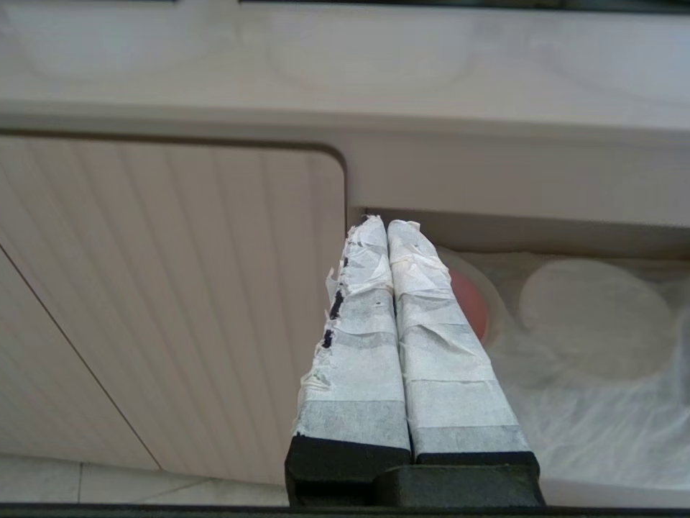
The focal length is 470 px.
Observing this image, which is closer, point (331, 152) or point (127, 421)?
point (331, 152)

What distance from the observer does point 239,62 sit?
45.3cm

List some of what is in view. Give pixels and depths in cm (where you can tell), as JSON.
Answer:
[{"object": "pink plate", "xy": [470, 306]}, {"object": "wrinkled white cloth", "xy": [640, 424], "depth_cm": 69.4}]

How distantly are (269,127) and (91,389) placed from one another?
603mm

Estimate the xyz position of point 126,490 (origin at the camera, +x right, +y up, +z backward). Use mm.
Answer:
(-490, -519, -1042)

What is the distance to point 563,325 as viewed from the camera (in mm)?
758

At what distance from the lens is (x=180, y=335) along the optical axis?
0.623 meters

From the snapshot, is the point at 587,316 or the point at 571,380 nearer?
the point at 571,380

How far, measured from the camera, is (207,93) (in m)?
0.408

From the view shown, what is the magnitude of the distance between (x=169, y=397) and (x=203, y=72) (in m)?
0.525

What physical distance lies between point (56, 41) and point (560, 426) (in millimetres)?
833

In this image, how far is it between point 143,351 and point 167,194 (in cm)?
30.4

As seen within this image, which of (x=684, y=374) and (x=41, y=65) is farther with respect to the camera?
(x=684, y=374)

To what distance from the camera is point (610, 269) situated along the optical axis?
0.831m

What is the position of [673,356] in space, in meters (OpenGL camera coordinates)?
(0.507, -0.150, -0.711)

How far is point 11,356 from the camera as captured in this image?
0.722 meters

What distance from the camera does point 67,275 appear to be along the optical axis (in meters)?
0.561

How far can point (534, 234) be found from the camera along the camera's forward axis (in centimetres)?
91.4
